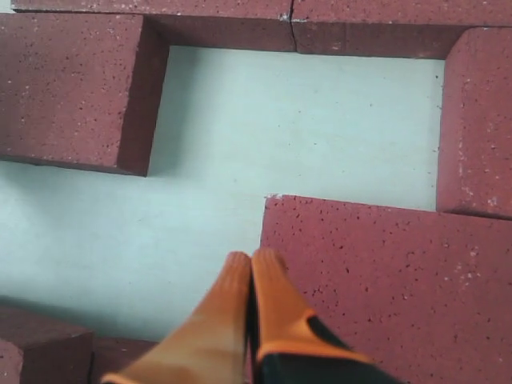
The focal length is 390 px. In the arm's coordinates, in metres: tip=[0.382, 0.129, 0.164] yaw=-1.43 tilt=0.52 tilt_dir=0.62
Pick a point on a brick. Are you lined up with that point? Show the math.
Brick: at (411, 286)
Going straight down, the gripper lands at: (303, 248)
Gap right in the image ≈ 0.063 m
Gap up in the image ≈ -0.019 m
Image right, in the arm's axes = (cos(yaw), sin(yaw)) = (cos(-1.43), sin(-1.43)) = (0.140, -0.990)
Image up, in the arm's axes = (-sin(yaw), cos(yaw)) = (0.990, 0.140)
Move = gap right × image right + gap up × image up = 0.063 × (0.140, -0.990) + (-0.019) × (0.990, 0.140) = (-0.010, -0.065) m
New position = tip + move = (0.382, 0.129) + (-0.010, -0.065) = (0.372, 0.064) m
Length of the move = √((-0.010)² + (-0.065)²) = 0.066 m
Lined up (within 0.02 m)? 0.066 ≥ 0.02, so no
